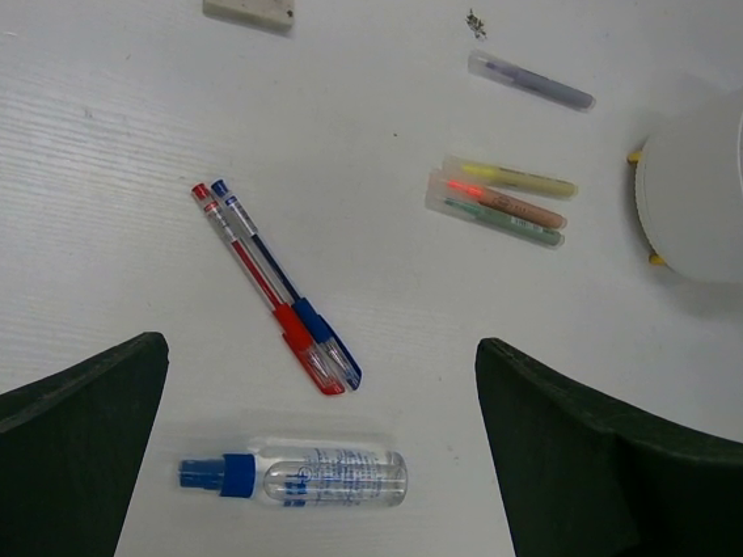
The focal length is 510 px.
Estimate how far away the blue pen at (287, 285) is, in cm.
30.2
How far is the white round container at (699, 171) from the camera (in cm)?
39.1
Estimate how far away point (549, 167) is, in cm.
39.7
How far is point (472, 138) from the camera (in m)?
0.371
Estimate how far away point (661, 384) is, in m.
0.423
